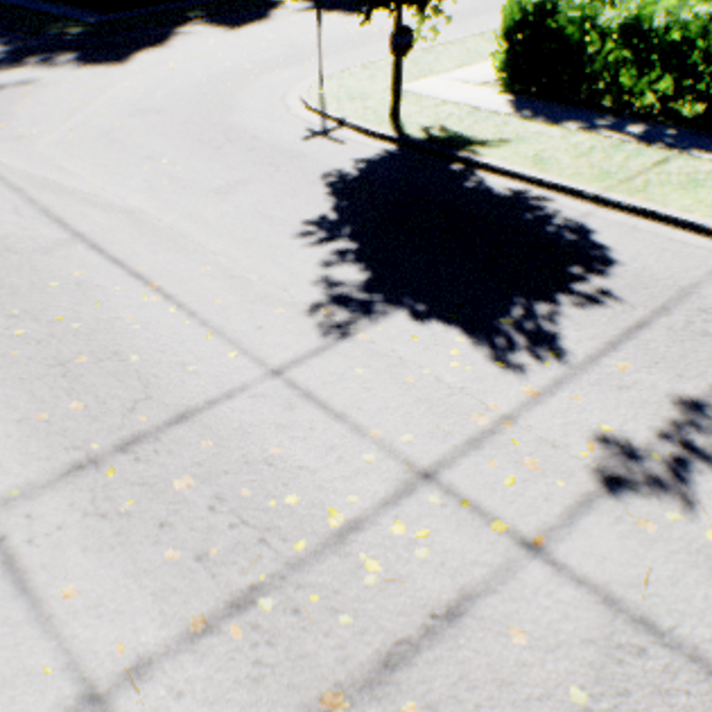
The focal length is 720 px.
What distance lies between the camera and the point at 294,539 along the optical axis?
500cm

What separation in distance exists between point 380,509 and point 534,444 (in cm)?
141

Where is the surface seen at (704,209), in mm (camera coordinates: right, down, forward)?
(4153, -1807, 9225)

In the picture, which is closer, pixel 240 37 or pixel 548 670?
pixel 548 670

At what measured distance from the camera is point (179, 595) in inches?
181

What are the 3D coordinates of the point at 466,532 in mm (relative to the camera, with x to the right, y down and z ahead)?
(720, 1185, 5096)

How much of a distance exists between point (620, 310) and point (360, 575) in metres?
4.18

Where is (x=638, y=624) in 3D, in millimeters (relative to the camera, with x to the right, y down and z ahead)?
(1627, 1569, 4559)

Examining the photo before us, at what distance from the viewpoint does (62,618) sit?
4.42 metres

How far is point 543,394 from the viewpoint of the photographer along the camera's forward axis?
6360mm

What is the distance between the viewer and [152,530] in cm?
502

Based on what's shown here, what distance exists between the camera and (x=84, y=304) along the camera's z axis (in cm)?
758

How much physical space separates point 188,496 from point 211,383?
139 cm

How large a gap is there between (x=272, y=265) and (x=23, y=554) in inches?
175

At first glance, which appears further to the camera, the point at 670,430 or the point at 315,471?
the point at 670,430

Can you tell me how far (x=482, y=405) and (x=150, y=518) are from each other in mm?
2852

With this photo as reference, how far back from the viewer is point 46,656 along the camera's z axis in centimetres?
420

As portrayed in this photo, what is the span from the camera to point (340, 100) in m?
13.6

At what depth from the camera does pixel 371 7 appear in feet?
36.3

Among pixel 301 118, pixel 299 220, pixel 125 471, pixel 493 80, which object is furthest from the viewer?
pixel 493 80

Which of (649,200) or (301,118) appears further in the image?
(301,118)

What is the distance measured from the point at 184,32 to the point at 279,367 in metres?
17.3

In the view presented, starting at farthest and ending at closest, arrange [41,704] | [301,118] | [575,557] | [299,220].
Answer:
[301,118] > [299,220] > [575,557] > [41,704]
